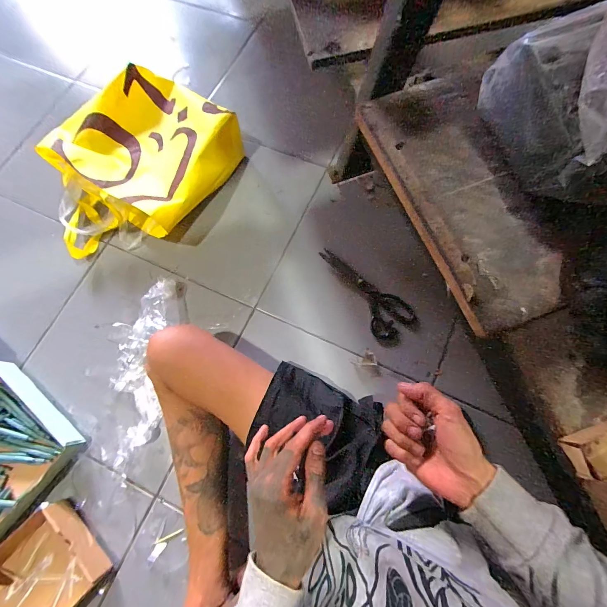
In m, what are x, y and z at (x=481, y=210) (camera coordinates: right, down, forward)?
(0.252, -0.132, 0.430)

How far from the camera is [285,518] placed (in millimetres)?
292

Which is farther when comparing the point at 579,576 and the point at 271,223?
the point at 271,223

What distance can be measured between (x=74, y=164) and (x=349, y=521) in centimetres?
81.9

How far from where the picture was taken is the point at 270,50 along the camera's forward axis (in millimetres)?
893

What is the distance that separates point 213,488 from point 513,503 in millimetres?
411

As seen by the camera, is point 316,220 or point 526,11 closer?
point 526,11

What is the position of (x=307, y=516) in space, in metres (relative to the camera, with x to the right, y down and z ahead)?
(0.004, 0.210, 0.299)

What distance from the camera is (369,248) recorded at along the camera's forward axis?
669 mm

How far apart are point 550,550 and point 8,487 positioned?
833mm

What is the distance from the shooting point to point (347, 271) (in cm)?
67.1

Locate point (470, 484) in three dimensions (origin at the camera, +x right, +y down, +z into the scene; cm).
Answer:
(16.6, 18.0, 30.2)

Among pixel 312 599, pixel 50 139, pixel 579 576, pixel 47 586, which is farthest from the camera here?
pixel 50 139

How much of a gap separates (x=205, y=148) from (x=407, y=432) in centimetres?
65.3

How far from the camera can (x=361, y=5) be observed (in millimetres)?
491

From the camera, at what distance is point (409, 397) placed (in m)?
0.355

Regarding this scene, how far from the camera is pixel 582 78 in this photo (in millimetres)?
331

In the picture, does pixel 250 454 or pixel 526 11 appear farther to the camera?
pixel 526 11

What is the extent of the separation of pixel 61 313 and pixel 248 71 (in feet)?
2.729

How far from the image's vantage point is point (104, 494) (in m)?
0.550

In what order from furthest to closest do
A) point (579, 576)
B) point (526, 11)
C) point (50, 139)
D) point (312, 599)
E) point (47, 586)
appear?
point (50, 139), point (47, 586), point (526, 11), point (312, 599), point (579, 576)

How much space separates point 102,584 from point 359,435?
1.688ft

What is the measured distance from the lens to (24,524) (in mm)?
527
